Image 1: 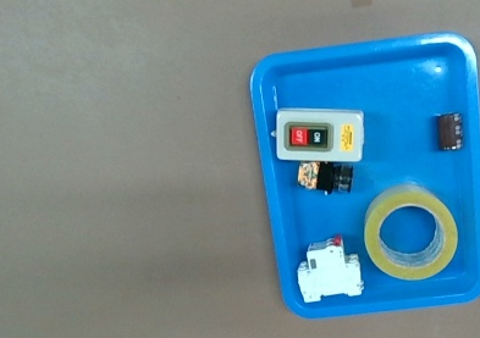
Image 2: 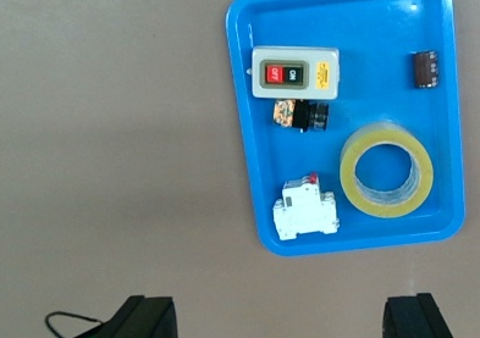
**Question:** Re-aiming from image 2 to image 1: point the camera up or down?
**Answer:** Up.

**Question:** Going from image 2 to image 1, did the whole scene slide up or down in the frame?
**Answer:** Down.

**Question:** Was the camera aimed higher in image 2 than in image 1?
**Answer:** No.

